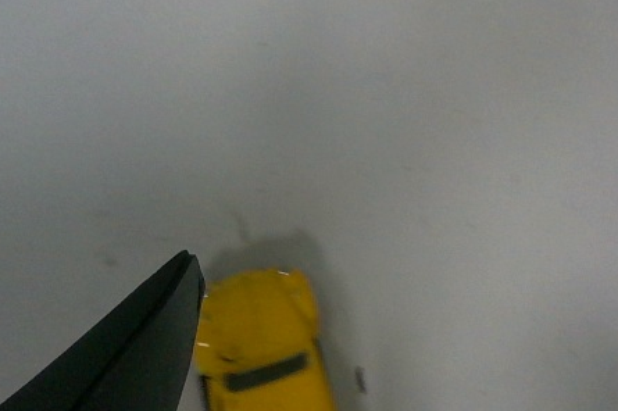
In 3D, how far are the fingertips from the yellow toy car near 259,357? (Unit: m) 0.118 m
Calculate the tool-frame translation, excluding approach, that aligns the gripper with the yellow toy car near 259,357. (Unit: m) 0.042 m to the left, 0.097 m down
